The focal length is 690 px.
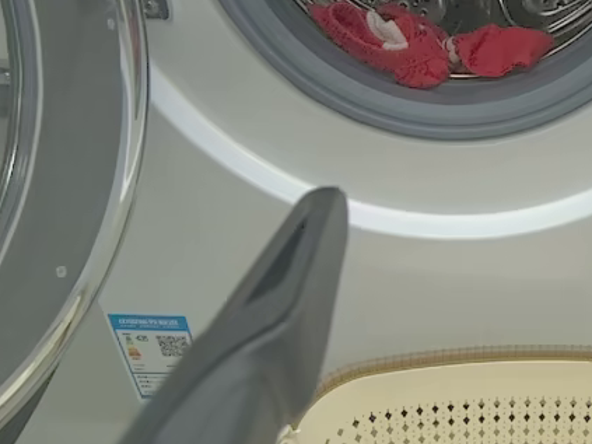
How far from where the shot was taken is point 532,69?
45.6 cm

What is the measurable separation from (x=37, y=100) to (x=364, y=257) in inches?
9.94

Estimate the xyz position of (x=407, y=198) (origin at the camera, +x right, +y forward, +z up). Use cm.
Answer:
(8.3, 51.1, 1.6)

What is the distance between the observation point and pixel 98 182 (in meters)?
0.365

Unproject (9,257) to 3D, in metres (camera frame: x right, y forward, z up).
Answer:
(-0.129, 0.372, -0.015)

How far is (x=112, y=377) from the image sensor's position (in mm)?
694

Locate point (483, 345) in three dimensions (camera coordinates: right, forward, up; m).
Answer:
(0.154, 0.559, -0.104)

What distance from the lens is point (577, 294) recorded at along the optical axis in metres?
0.509

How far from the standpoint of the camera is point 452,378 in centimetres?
52.5

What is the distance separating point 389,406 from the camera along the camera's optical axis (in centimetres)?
54.3

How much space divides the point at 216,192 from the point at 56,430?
1.040ft

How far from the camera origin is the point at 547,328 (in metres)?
0.538

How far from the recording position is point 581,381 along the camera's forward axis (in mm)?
498

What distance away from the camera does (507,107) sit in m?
0.452
